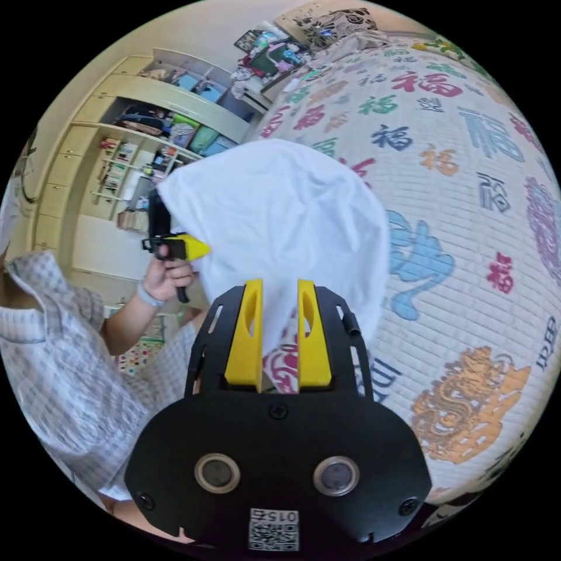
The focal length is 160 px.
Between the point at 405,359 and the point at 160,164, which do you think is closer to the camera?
the point at 405,359

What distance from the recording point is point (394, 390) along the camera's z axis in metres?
0.169

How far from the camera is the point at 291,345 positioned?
31.4 cm

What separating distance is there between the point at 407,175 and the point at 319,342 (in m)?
0.311

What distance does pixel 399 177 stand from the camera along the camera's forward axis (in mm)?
197

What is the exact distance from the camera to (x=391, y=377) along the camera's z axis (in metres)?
0.177

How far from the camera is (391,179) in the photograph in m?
0.208

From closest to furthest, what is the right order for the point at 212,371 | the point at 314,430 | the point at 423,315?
1. the point at 314,430
2. the point at 212,371
3. the point at 423,315

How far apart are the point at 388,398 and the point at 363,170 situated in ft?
1.295

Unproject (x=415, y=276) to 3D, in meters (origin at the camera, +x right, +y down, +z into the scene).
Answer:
(0.189, -0.014, 0.179)

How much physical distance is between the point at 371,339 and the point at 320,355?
0.190 m

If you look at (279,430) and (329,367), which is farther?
(329,367)

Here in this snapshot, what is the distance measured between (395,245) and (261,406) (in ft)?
0.853

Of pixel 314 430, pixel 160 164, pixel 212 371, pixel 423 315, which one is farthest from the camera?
pixel 160 164

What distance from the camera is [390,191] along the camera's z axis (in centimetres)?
21.0

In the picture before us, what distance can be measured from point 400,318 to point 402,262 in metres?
0.080

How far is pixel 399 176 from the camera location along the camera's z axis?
0.646 feet

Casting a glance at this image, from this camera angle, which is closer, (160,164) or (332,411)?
(332,411)

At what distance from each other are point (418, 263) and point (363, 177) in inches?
7.54

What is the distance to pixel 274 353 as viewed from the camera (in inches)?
13.57

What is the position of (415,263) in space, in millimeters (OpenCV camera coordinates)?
(192, -32, 180)

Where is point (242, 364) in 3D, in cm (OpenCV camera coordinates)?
(-1.5, 3.3, 6.5)

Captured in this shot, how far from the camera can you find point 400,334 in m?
0.183
